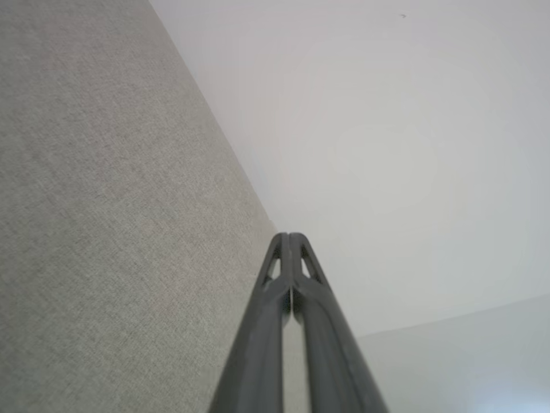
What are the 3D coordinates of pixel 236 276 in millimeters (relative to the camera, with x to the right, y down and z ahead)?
(-40, 73, 303)

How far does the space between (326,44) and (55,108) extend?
1.465ft

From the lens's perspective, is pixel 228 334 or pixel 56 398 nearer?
pixel 56 398

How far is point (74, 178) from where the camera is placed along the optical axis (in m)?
0.18

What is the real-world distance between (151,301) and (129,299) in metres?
0.02

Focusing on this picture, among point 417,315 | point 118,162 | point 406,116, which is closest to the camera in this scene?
point 118,162

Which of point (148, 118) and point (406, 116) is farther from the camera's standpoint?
point (406, 116)

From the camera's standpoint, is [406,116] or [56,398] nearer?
[56,398]

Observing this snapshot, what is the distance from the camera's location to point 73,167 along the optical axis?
0.18 meters

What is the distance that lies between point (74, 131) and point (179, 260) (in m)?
0.12

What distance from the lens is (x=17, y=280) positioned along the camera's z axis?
0.14 meters

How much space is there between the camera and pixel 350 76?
507 mm

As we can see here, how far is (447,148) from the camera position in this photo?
0.55m

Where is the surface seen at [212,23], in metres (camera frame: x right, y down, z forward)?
(-0.113, -0.334, 0.498)

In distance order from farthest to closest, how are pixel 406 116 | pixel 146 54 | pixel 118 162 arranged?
pixel 406 116 → pixel 146 54 → pixel 118 162

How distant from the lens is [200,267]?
25.7 cm

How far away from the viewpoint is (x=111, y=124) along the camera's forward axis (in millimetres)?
221

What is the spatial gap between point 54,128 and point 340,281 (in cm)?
72.2

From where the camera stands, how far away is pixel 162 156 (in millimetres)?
262

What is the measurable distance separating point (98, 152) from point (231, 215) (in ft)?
0.54

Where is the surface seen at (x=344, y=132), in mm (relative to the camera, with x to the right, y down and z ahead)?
(142, -154, 564)

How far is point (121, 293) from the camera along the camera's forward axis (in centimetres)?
18.4

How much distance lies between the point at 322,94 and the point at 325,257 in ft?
1.34
